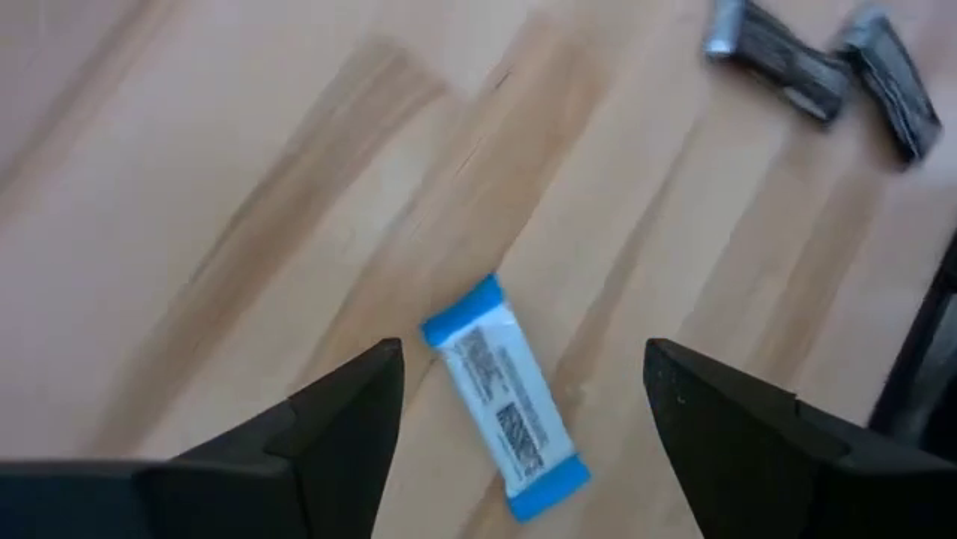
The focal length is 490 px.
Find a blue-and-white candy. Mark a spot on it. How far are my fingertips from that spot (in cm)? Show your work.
Where the fingertips would meet: at (527, 358), depth ≈ 11.0 cm
Blue-and-white candy: at (501, 402), depth ≈ 18.4 cm
Ahead = object depth - fingertip depth = 18.4 - 11.0 = 7.4 cm
Right of the fingertips ≈ -0.3 cm
Down from the fingertips ≈ 2.9 cm
Distance = √(ahead² + right² + down²) = √(7.4² + (-0.3)² + 2.9²) = 8.0 cm
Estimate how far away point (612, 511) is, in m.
0.214
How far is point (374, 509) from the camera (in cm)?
8.8
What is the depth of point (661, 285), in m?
0.216
